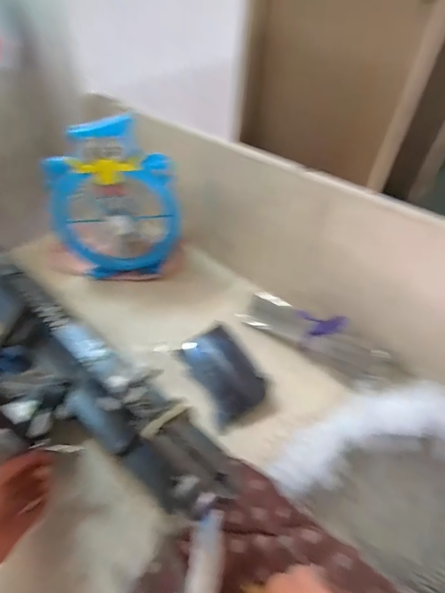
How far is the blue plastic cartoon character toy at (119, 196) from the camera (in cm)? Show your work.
Opposite edges: (124, 112), (124, 279)
Actual size ≈ 32.4 cm
Size in the image = 279 − 112 = 167 px
Focal length ≈ 340 px
Depth = focal length × actual size / size in the image = 340 × 32.4 / 167 = 66.0 cm
